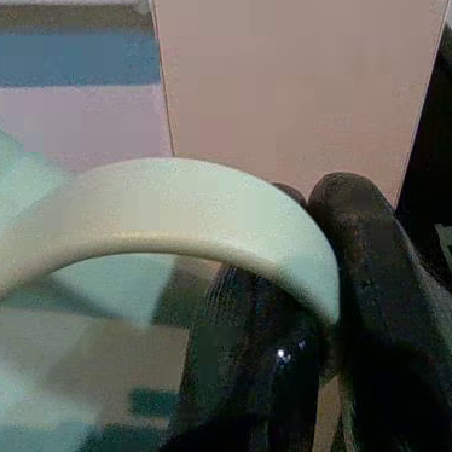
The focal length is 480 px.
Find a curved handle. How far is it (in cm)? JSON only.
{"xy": [156, 204], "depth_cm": 6.2}
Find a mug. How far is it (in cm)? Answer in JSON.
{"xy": [62, 370], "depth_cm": 8.0}
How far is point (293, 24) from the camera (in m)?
0.18
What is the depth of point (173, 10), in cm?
17.3
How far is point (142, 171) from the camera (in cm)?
6.7
